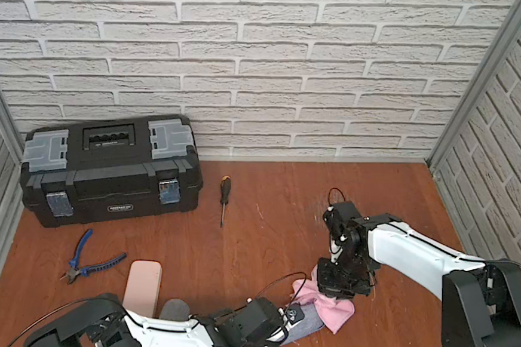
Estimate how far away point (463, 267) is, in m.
0.534
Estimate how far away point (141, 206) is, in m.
1.055
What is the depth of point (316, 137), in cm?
121.8
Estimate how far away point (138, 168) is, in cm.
97.2
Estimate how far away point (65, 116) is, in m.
1.165
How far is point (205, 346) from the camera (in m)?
0.619
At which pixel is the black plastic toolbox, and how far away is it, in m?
(146, 166), 0.971 m
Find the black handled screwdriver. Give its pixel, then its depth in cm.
(225, 183), 114.9 cm
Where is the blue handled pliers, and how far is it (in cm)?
(74, 272), 98.3 cm
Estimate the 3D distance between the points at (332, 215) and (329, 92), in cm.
42.1
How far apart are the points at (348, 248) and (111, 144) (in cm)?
58.5
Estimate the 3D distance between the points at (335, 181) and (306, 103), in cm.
23.0
